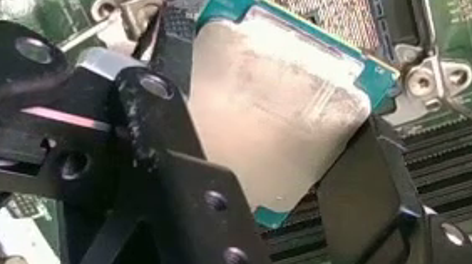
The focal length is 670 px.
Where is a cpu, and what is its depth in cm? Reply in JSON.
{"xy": [283, 119], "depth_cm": 14.6}
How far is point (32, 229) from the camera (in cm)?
23.3
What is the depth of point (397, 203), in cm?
12.4
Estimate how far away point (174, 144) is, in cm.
10.0
